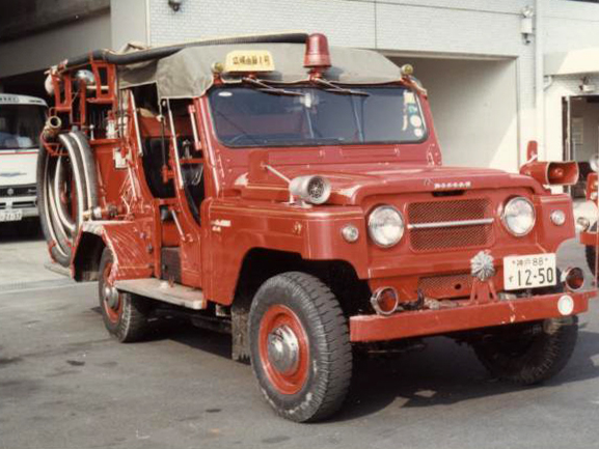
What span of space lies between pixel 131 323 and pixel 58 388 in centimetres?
137

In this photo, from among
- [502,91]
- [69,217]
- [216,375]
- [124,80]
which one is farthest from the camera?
[502,91]

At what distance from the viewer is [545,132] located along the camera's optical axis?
22.2m

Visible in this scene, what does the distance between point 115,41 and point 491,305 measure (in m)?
12.3

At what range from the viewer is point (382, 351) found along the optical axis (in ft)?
19.2

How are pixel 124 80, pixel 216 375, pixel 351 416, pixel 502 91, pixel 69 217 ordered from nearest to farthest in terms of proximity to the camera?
pixel 351 416, pixel 216 375, pixel 124 80, pixel 69 217, pixel 502 91

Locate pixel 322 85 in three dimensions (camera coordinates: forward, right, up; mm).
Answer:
(7261, 164, 1000)

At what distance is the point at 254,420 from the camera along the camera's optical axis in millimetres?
5815

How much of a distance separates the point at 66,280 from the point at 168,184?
474 centimetres

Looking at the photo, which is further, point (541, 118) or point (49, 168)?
point (541, 118)

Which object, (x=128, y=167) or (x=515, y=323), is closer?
(x=515, y=323)

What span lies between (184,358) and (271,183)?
1.93m

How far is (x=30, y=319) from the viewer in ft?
31.5

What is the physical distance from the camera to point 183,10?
1616 centimetres

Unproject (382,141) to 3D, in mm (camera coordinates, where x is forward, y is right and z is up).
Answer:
(7339, 604, 604)

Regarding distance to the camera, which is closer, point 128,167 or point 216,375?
point 216,375

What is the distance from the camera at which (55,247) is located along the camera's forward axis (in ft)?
32.3

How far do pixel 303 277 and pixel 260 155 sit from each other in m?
1.19

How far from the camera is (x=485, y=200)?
610cm

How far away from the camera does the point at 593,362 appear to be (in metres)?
7.09

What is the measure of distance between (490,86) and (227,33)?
7.65 meters

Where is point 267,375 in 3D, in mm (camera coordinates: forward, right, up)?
(5951, -189, -893)

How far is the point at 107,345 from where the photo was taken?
8.20 meters
